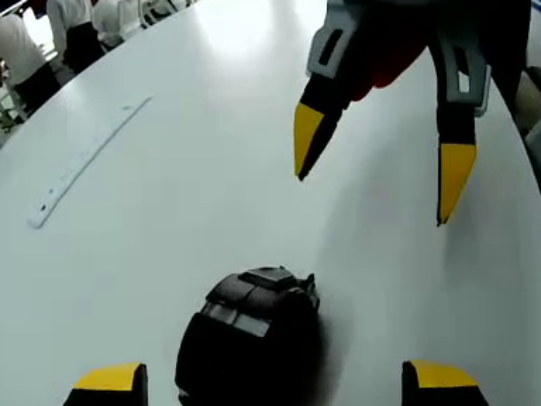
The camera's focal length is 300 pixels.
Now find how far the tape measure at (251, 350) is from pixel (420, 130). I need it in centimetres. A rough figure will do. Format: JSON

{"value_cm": 28}

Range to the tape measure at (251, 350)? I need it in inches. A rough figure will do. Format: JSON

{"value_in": 5}

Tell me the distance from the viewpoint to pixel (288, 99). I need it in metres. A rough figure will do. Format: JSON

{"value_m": 0.38}

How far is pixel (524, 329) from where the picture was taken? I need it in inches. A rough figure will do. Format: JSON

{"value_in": 6}

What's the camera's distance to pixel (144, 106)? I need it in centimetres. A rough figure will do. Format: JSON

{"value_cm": 48}

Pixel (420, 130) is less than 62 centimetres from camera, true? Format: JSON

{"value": true}

